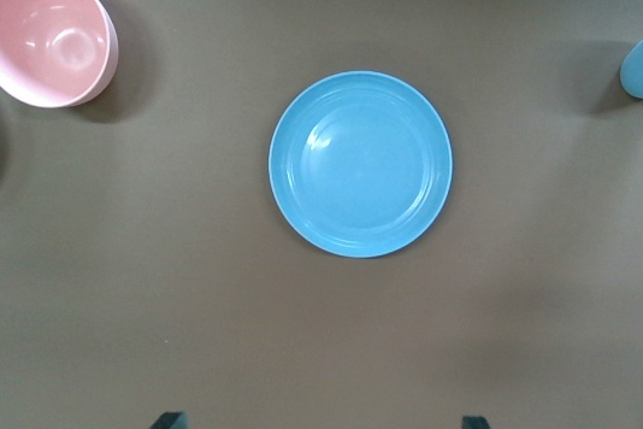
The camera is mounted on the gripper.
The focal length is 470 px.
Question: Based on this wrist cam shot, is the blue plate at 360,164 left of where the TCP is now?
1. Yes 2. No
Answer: 2

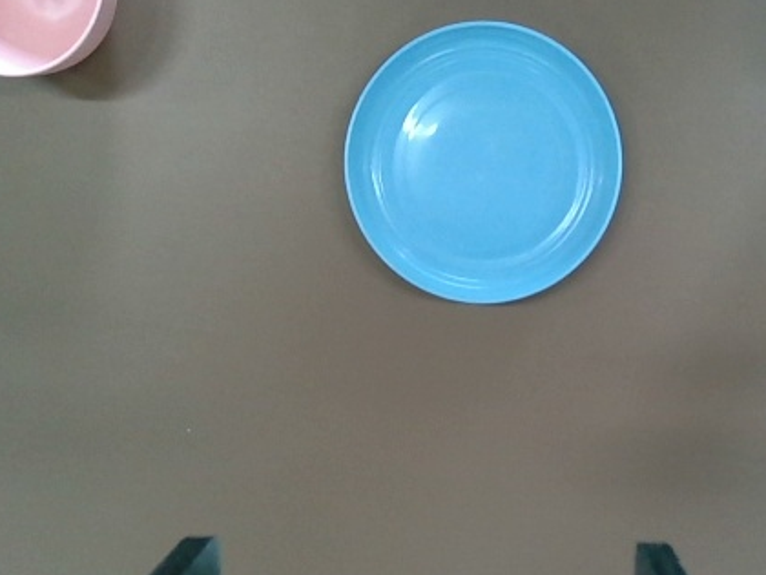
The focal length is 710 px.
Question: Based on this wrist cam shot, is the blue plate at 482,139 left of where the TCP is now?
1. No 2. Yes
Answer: 1

